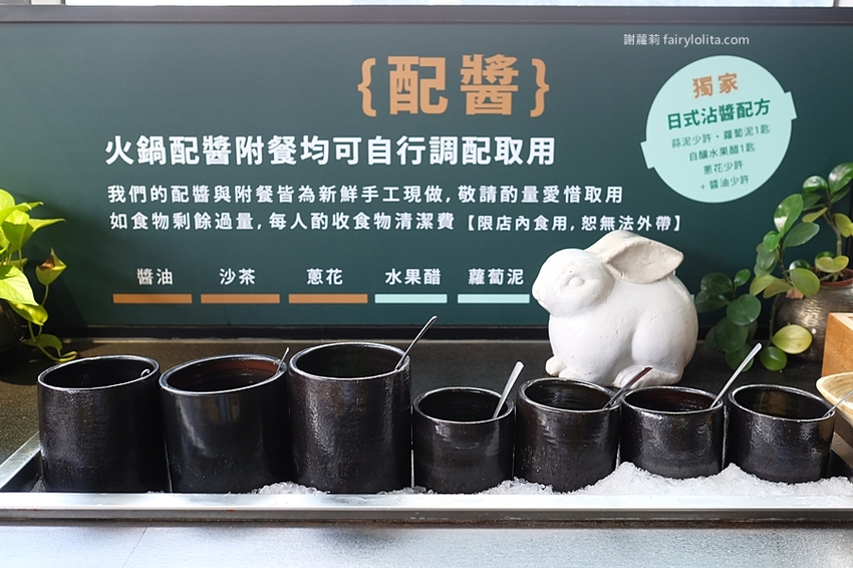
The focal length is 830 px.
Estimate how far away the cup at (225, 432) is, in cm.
90.3
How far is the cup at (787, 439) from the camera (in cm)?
93.4
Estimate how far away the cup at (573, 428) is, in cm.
94.5
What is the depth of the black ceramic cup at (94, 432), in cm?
96.3
